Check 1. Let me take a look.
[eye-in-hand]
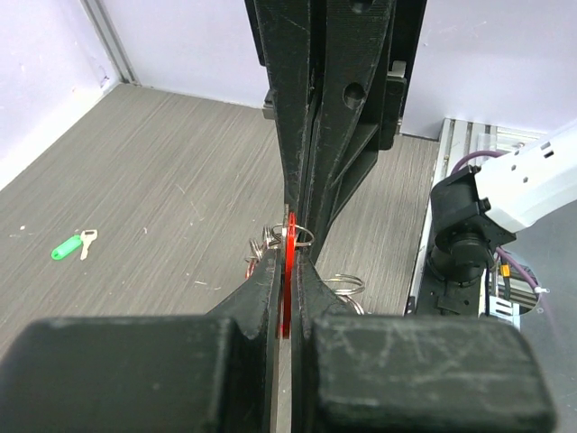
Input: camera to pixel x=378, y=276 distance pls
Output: about 47.1 cm
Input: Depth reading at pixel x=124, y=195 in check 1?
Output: about 59.4 cm
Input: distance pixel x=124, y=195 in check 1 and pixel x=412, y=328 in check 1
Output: about 63.2 cm
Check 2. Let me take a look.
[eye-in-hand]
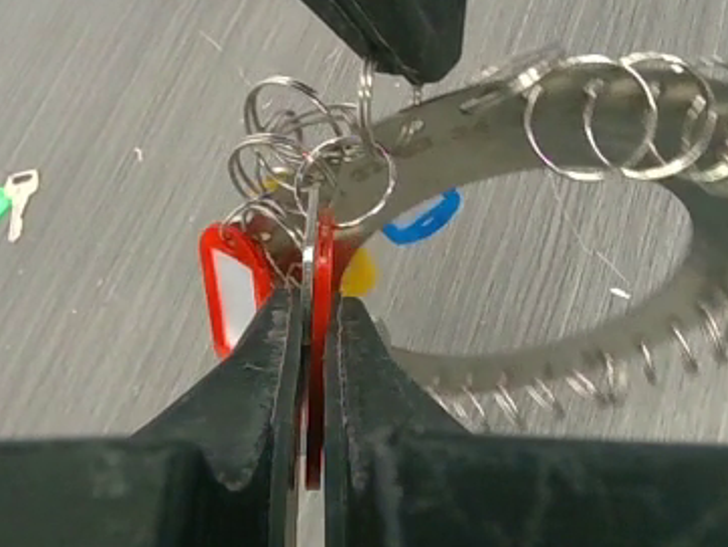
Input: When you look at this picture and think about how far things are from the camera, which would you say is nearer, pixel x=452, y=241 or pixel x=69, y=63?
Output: pixel x=452, y=241
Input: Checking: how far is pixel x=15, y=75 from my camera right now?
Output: about 56.8 cm
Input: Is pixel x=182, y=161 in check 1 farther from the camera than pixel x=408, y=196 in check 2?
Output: yes
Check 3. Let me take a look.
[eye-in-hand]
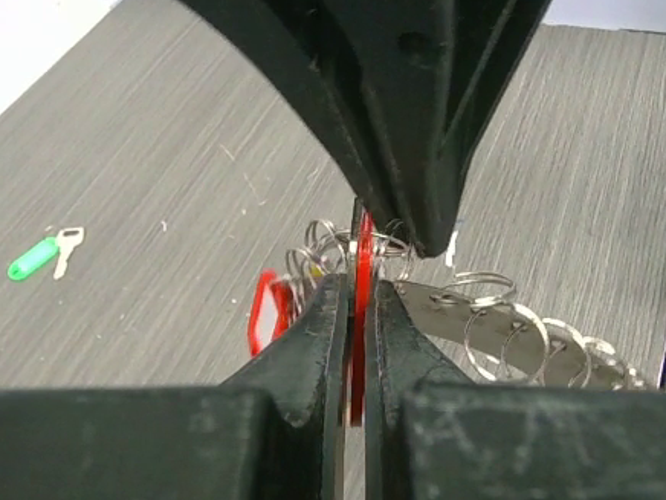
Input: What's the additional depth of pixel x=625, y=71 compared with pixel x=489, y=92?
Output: about 34.9 cm
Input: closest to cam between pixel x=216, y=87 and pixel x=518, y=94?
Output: pixel x=518, y=94
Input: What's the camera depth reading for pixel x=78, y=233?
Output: about 54.1 cm
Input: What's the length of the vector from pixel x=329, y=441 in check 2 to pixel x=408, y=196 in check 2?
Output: about 7.9 cm
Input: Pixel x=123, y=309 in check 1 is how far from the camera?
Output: about 46.8 cm
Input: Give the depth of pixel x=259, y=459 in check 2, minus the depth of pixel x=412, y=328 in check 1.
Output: 3.8 cm
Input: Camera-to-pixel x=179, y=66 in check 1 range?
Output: about 77.1 cm
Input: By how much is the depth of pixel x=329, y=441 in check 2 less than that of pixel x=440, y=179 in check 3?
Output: 6.0 cm
